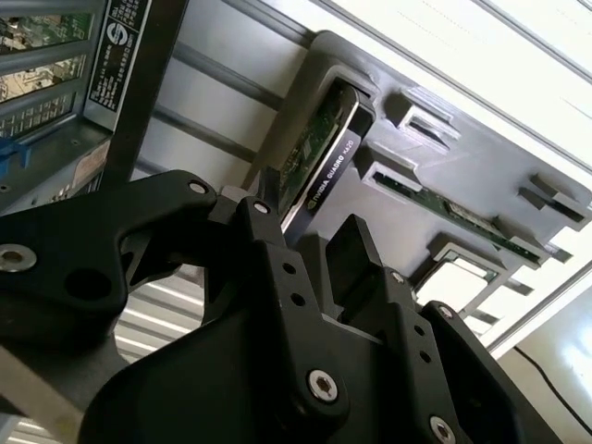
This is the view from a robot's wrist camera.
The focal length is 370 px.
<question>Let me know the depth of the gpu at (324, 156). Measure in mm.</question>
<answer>It's 158 mm away.</answer>
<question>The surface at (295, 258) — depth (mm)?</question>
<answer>Estimated at 94 mm.</answer>
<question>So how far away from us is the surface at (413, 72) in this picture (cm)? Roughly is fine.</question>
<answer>Roughly 21 cm.</answer>
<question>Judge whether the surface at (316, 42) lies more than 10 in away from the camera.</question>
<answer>No.</answer>
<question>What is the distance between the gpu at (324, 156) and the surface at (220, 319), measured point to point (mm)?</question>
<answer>98 mm or so.</answer>
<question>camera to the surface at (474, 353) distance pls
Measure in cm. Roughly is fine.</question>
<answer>Estimated at 10 cm.</answer>
